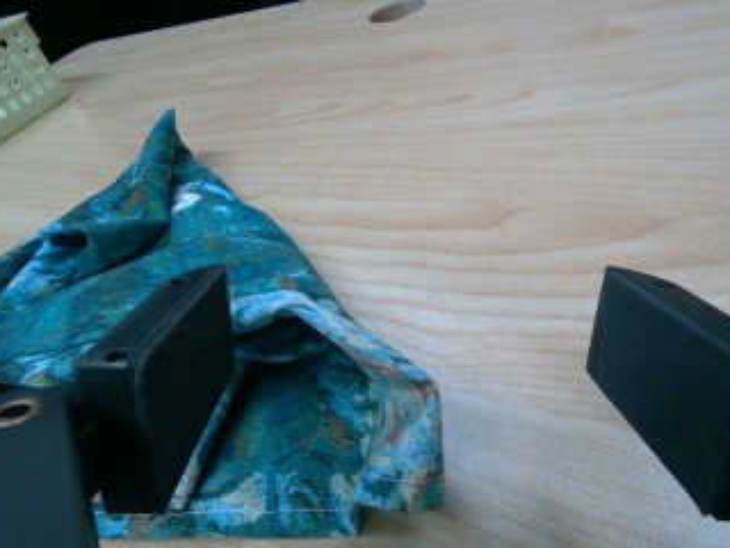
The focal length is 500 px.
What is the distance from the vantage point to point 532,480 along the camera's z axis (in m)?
0.124

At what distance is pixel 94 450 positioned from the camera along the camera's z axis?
2.61 inches

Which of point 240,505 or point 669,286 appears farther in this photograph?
point 240,505

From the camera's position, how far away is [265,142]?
308mm

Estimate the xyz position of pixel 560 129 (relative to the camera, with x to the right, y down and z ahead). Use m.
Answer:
(0.090, -0.067, 0.228)

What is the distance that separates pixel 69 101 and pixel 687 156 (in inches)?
22.27

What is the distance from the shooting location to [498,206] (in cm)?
20.2

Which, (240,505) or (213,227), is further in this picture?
(213,227)

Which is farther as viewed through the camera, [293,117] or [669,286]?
[293,117]

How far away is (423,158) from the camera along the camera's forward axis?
24.3cm

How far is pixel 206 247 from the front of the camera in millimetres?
178

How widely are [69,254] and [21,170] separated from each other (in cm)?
26.8

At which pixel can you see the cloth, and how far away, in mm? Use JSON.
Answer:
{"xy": [108, 284], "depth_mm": 170}

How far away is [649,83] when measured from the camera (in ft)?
0.770

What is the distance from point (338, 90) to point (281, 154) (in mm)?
76

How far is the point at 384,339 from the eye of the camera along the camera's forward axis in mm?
170

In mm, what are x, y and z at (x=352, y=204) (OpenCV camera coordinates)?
(-6, -33, 232)

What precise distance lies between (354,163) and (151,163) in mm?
104
